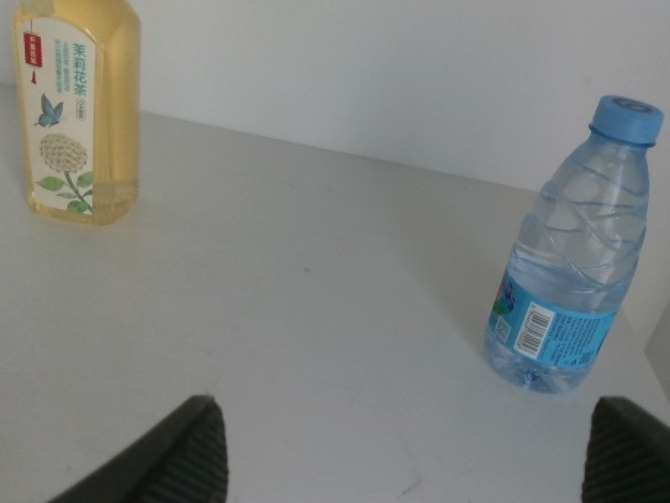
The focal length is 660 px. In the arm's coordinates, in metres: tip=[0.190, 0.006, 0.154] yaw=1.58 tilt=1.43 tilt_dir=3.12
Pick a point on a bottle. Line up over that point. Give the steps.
Bottle: pixel (582, 233)
Going straight down, the gripper lands: below the image
Gap right in the image ≈ 0.112 m
Gap up in the image ≈ 0.220 m
Image right, in the arm's axes = (cos(yaw), sin(yaw)) = (cos(1.58), sin(1.58)) = (-0.009, 1.000)
Image up, in the arm's axes = (-sin(yaw), cos(yaw)) = (-1.000, -0.009)
Move = gap right × image right + gap up × image up = 0.112 × (-0.009, 1.000) + 0.220 × (-1.000, -0.009) = (-0.221, 0.110) m
New position = tip + move = (0.190, 0.006) + (-0.221, 0.110) = (-0.031, 0.116) m
Length of the move = √((-0.221)² + 0.110²) = 0.247 m
Lined up to begin with (within 0.02 m)? 0.247 ≥ 0.02, so no
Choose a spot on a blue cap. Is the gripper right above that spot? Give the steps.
Blue cap: pixel (628, 119)
Going straight down, the gripper lands: below the image
Gap right in the image ≈ 0.113 m
Gap up in the image ≈ 0.221 m
Image right, in the arm's axes = (cos(yaw), sin(yaw)) = (cos(1.58), sin(1.58)) = (-0.009, 1.000)
Image up, in the arm's axes = (-sin(yaw), cos(yaw)) = (-1.000, -0.009)
Move = gap right × image right + gap up × image up = 0.113 × (-0.009, 1.000) + 0.221 × (-1.000, -0.009) = (-0.222, 0.111) m
New position = tip + move = (0.190, 0.006) + (-0.222, 0.111) = (-0.032, 0.117) m
Length of the move = √((-0.222)² + 0.111²) = 0.248 m
Lined up (within 0.02 m)? 0.248 ≥ 0.02, so no
